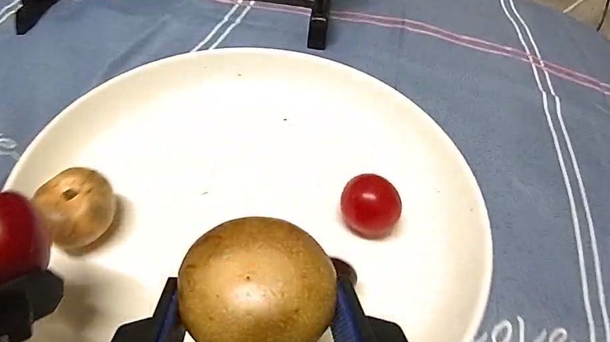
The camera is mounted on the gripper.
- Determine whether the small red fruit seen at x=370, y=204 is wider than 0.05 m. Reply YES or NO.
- NO.
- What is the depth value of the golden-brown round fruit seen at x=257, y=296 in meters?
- 0.099 m.
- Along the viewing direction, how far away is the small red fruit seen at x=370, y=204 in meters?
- 0.197 m.
